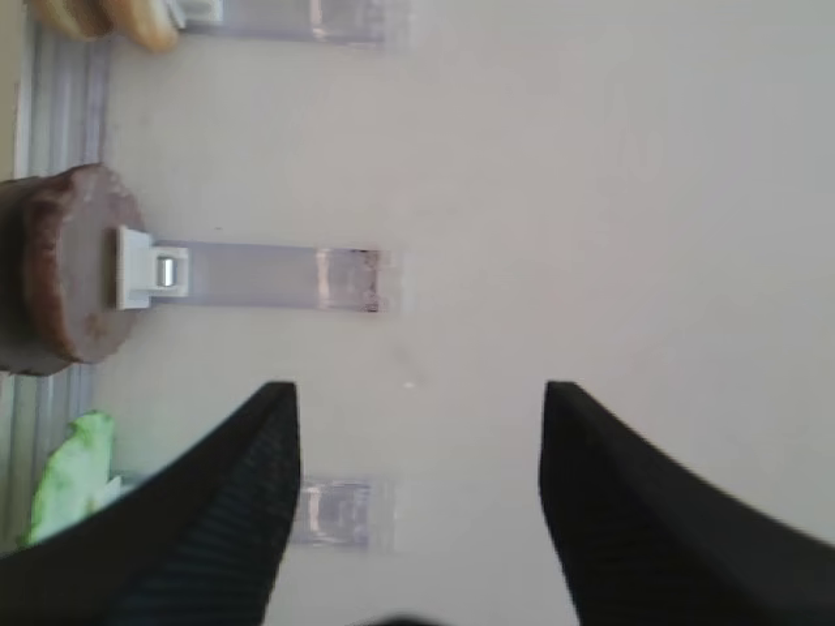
Laterally, the patties at (x=72, y=268) lies away from the gripper tips by 0.140 m left.
In the gripper's forward direction, the gap from the tips to the patties at (x=72, y=268) measures 0.141 m.
